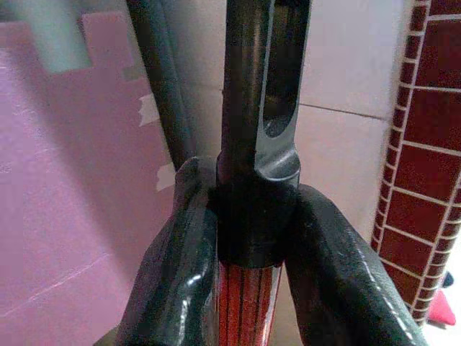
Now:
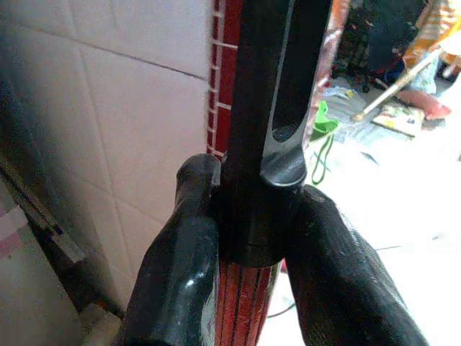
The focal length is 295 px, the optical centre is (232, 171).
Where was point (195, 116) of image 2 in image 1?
[369, 153]
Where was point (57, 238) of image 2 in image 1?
hidden
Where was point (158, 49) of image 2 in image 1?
[333, 96]
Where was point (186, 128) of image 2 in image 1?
[358, 165]
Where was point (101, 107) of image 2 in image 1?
hidden
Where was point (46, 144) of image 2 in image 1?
hidden
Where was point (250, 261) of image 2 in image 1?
on the gripper
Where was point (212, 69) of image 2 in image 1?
[397, 110]
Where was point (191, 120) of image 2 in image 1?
[363, 157]
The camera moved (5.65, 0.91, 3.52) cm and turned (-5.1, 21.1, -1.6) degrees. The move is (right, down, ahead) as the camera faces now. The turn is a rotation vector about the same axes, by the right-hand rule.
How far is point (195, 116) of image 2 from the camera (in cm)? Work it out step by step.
Match in image 1: (369, 153)
Lens distortion: small
With the camera's turn undone = (369, 153) rotated by (5.1, -21.1, 1.6) degrees = (253, 131)
Disparity in x = 253 − 195 = 58 px
Pixels from centre = 253 − 232 = 21 px
Depth = (focal length × move right − pixels from centre × move ahead) ÷ disparity = (295 × 5.65 − 21 × 3.52) ÷ 58 = (1666.75 − 73.92) ÷ 58 = 1592.83 ÷ 58 = 27.5 cm
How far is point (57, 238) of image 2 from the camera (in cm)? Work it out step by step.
Match in image 1: hidden, so can't triangulate
Depth by eye ≈ 62.6 cm
